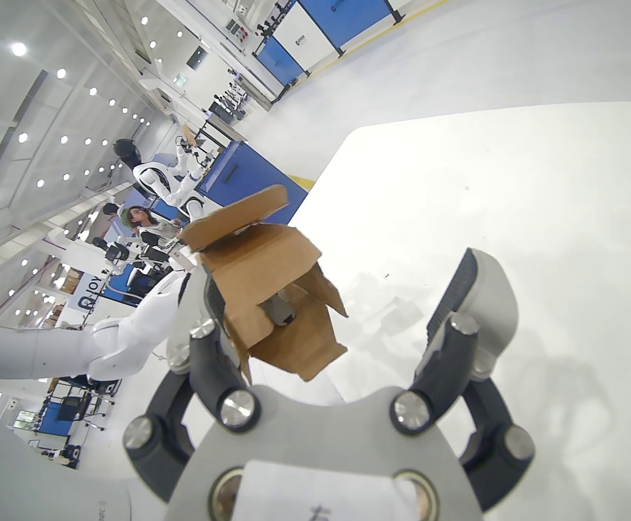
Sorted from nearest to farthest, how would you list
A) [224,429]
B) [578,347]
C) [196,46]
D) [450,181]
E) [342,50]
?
[224,429] → [578,347] → [450,181] → [342,50] → [196,46]

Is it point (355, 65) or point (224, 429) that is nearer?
point (224, 429)

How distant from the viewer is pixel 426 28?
91.08 inches

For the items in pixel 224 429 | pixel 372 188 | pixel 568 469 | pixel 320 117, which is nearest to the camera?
pixel 224 429

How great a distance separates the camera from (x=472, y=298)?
0.252ft

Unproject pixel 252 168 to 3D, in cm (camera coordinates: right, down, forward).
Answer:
(-43.8, -50.3, 146.9)

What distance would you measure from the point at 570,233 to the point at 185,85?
7221 millimetres

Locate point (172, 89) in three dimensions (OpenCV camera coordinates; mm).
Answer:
(-3491, -3673, 5155)

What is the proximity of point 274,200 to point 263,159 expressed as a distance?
4.789 feet

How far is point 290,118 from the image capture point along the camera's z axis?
4.041 m

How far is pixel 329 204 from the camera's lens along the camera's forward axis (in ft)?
2.257

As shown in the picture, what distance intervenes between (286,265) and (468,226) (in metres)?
0.332

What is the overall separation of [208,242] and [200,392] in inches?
4.65

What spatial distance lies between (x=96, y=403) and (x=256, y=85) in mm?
6926

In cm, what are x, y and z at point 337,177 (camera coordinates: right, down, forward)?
(4.8, -22.1, 73.0)

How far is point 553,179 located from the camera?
1.046ft

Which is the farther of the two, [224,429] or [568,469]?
[568,469]

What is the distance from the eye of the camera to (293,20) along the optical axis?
148.58 inches

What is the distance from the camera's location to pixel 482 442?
6.5cm

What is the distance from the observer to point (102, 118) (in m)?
4.821

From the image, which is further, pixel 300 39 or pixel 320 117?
pixel 300 39

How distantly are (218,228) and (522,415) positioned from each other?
34.6cm

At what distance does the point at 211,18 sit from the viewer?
414.6 centimetres
